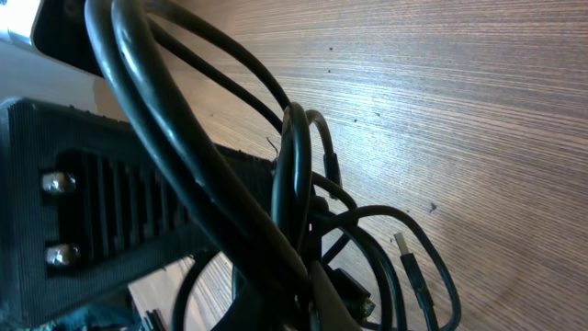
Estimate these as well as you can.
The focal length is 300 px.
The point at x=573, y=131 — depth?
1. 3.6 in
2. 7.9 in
2
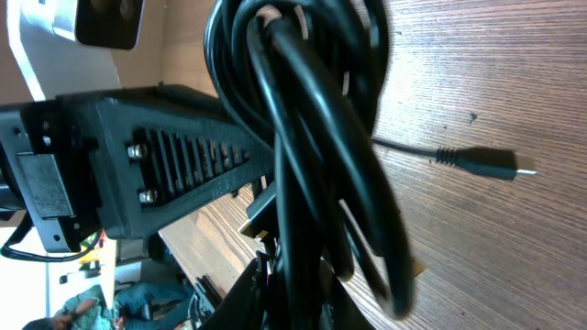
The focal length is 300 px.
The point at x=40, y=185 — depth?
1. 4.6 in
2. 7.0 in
1
